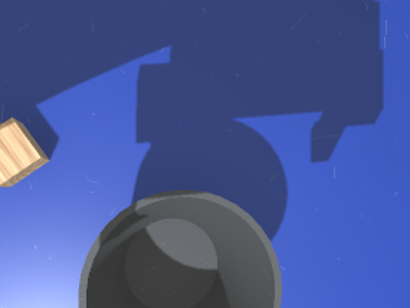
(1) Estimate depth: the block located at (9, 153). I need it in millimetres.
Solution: That's 261 millimetres.
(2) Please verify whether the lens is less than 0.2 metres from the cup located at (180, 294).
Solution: No.
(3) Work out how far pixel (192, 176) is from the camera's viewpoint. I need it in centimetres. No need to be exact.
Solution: Estimated at 30 centimetres.
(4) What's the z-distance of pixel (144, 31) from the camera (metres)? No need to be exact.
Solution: The depth is 0.30 metres.
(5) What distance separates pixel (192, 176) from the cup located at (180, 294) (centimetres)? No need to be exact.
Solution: Looks like 7 centimetres.
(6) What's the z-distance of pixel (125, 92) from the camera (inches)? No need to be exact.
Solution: Somewhere near 12 inches.
